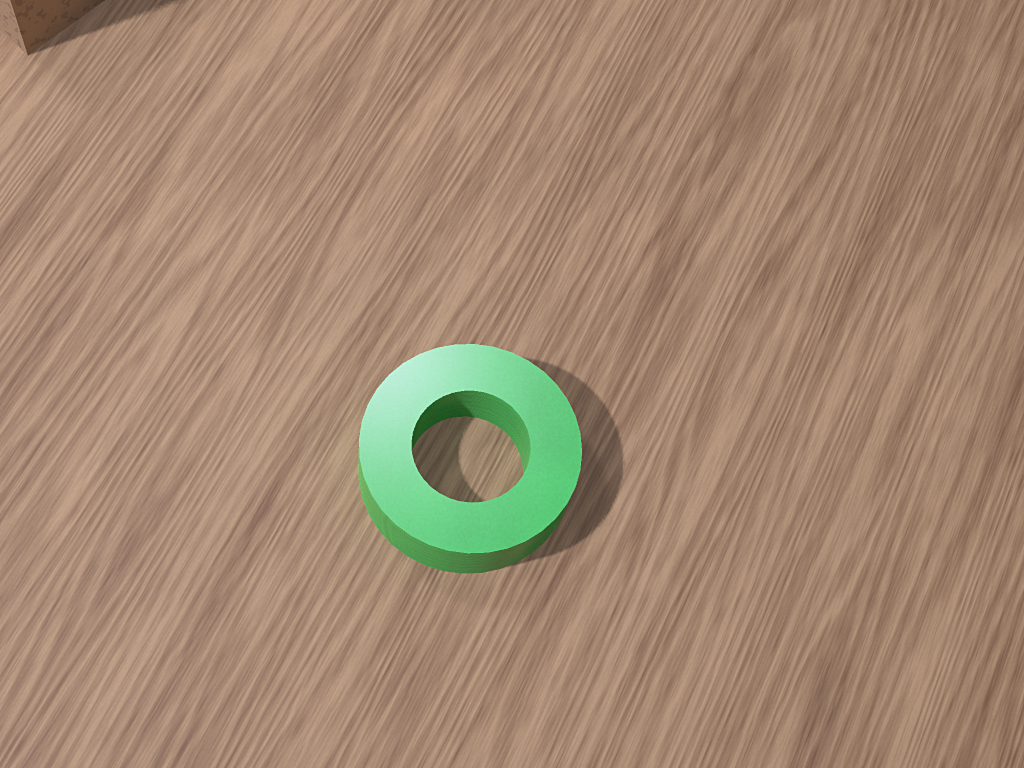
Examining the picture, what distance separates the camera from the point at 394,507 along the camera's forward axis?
40.0cm

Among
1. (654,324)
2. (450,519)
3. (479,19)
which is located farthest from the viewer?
(479,19)

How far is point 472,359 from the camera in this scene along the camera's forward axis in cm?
41.9

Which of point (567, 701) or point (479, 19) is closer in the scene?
point (567, 701)

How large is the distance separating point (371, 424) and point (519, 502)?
4.5 cm

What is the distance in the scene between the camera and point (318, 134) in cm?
46.4

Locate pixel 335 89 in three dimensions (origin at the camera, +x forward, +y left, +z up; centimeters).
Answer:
(47.1, 5.4, 9.0)

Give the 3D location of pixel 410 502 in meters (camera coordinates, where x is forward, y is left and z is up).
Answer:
(0.401, 0.027, -0.031)

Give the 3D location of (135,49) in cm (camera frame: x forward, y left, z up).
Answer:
(46.9, 11.5, 10.2)

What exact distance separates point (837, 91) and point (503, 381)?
0.16 m

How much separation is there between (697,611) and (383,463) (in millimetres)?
95

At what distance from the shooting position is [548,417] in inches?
16.33

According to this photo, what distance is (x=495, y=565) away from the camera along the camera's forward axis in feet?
1.35

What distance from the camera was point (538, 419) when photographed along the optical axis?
1.359ft

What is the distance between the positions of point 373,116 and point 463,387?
0.336ft

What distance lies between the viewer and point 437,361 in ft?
1.37

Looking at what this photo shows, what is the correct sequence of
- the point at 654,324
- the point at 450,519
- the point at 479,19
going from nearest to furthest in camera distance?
1. the point at 450,519
2. the point at 654,324
3. the point at 479,19

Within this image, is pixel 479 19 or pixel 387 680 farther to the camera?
pixel 479 19

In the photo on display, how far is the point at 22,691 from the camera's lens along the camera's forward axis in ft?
1.28

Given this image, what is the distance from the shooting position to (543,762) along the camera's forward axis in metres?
0.40
